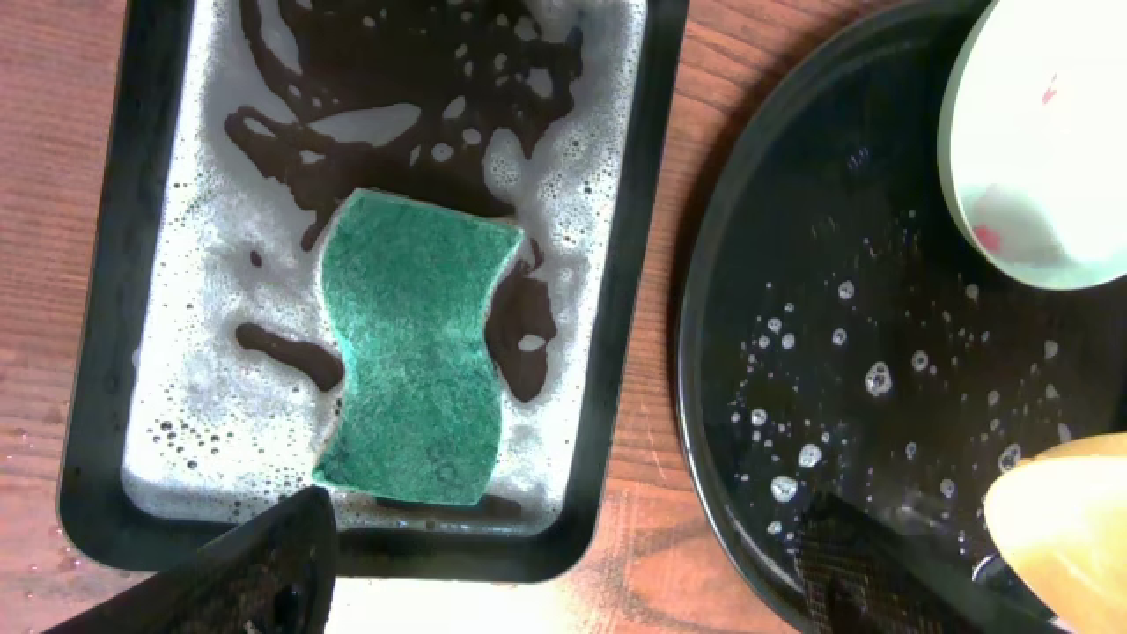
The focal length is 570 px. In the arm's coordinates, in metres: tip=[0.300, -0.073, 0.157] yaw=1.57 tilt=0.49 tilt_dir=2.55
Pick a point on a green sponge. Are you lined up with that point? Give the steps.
Green sponge: pixel (418, 344)
Where the gripper would land: (467, 383)
Offset right in the image ~ -0.019 m
Offset up in the image ~ 0.016 m
Image right, in the arm's axes = (cos(yaw), sin(yaw)) = (cos(1.57), sin(1.57)) = (0.001, 1.000)
Image up, in the arm's axes = (-sin(yaw), cos(yaw)) = (-1.000, 0.001)
Move = offset right * image right + offset up * image up = -0.019 * (0.001, 1.000) + 0.016 * (-1.000, 0.001) = (-0.016, -0.019) m
Goal = tip + move = (0.300, -0.073) + (-0.016, -0.019) = (0.284, -0.092) m
Distance to move = sqrt((-0.016)**2 + (-0.019)**2) = 0.025 m
Lined up (within 0.02 m)? 0.025 >= 0.02, so no
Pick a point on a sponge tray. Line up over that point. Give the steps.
Sponge tray: pixel (620, 353)
Where the gripper would land: (467, 383)
Offset right in the image ~ 0.070 m
Offset up in the image ~ 0.009 m
Image right, in the arm's axes = (cos(yaw), sin(yaw)) = (cos(1.57), sin(1.57)) = (0.001, 1.000)
Image up, in the arm's axes = (-sin(yaw), cos(yaw)) = (-1.000, 0.001)
Move = offset right * image right + offset up * image up = 0.070 * (0.001, 1.000) + 0.009 * (-1.000, 0.001) = (-0.009, 0.070) m
Goal = tip + move = (0.300, -0.073) + (-0.009, 0.070) = (0.291, -0.003) m
Distance to move = sqrt((-0.009)**2 + 0.070**2) = 0.071 m
Lined up before moving (within 0.02 m)? 0.071 >= 0.02, so no
